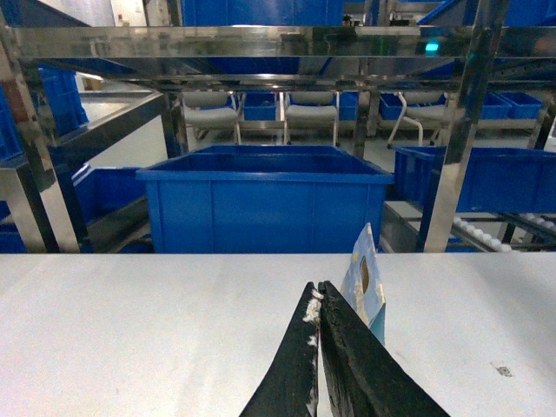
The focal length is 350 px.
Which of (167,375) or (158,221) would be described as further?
(158,221)

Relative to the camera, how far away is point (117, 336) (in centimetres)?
44.2

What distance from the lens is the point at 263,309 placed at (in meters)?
0.488

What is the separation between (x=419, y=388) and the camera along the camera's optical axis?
64 mm

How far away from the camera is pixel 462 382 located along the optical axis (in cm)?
38.4

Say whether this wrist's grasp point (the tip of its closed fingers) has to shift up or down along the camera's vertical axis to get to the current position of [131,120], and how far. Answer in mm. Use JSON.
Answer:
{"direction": "up", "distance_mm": 294}

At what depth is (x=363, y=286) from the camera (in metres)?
0.337

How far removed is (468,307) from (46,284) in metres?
0.628

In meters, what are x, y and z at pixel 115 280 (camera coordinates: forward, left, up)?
(0.543, 0.264, -0.100)

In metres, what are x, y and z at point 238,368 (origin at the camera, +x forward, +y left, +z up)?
(0.399, 0.053, -0.176)

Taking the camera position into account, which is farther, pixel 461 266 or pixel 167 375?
pixel 461 266

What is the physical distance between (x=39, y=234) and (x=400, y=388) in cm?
70.9

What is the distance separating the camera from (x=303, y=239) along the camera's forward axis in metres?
0.669

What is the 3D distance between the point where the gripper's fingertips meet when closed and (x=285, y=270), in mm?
467

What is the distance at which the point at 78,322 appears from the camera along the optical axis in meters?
0.462

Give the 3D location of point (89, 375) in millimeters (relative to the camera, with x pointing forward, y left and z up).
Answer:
(389, 219, -179)

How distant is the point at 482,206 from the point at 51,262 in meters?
1.078

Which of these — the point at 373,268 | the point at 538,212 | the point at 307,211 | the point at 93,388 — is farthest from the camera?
the point at 538,212

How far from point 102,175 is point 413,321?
4.498 ft

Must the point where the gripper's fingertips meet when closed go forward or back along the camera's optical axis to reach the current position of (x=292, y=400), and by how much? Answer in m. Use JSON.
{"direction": "back", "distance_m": 0.040}

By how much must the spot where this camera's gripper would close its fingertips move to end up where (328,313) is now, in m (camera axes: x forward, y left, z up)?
(-0.013, -0.002, -0.002)

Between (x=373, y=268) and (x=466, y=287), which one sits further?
(x=466, y=287)

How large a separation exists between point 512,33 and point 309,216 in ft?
1.318

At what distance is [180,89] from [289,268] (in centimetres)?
76.1

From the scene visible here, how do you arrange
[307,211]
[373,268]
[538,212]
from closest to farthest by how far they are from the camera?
1. [373,268]
2. [307,211]
3. [538,212]

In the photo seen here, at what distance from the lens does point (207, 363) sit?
40.6 cm

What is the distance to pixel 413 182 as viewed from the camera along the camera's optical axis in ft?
3.698
